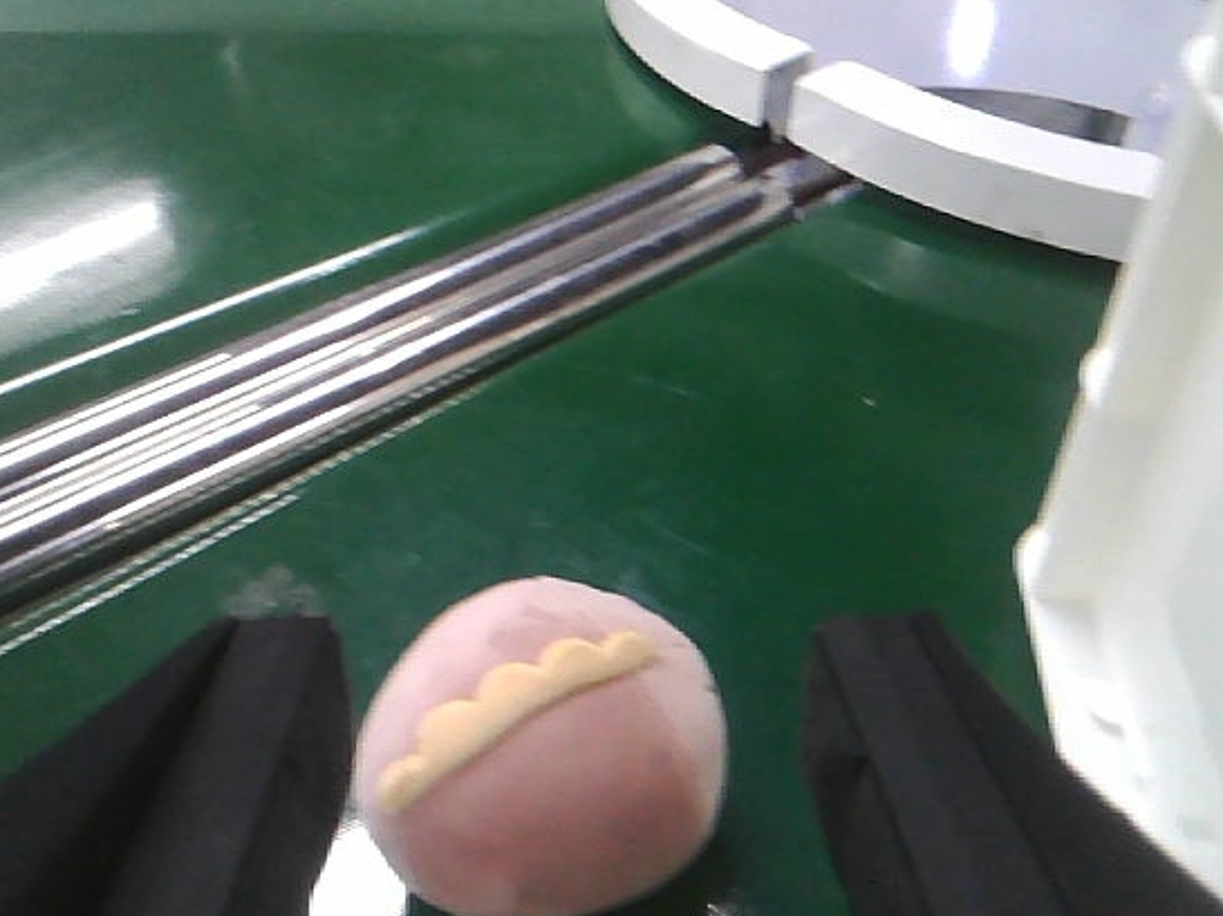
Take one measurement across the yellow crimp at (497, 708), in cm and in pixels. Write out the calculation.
Physical span: about 6.4 cm
Edges: (381, 777), (628, 632)
Span in the image = sqrt((628 - 381)^2 + (777 - 632)^2) = 286 px
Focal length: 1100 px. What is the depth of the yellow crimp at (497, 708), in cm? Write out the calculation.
Distance = focal length * physical span / span in the image = 1100 * 6.4 / 286 = 24.6 cm
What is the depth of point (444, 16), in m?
0.718
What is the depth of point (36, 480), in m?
0.420
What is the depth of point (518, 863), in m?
0.244
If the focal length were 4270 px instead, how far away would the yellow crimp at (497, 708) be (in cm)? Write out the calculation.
Distance = focal length * physical span / span in the image = 4270 * 6.4 / 286 = 95.6 cm
